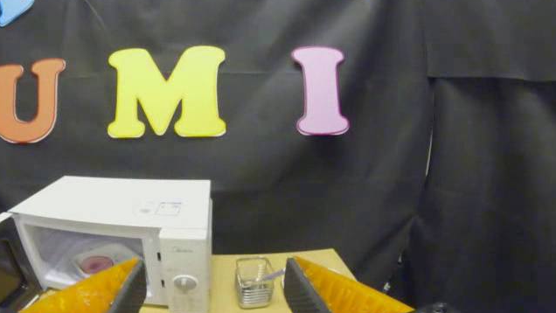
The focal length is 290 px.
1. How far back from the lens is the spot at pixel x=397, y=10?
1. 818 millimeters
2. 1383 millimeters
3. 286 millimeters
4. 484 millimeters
1
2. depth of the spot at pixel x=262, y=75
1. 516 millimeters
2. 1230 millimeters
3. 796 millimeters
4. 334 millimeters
3
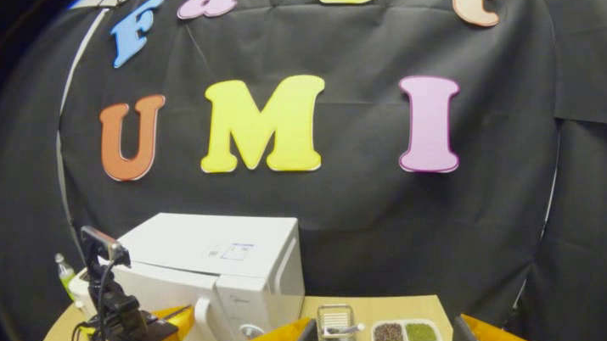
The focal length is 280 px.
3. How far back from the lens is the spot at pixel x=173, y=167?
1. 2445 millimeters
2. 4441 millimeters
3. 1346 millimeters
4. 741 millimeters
4
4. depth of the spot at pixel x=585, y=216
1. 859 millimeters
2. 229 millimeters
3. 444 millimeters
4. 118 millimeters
3
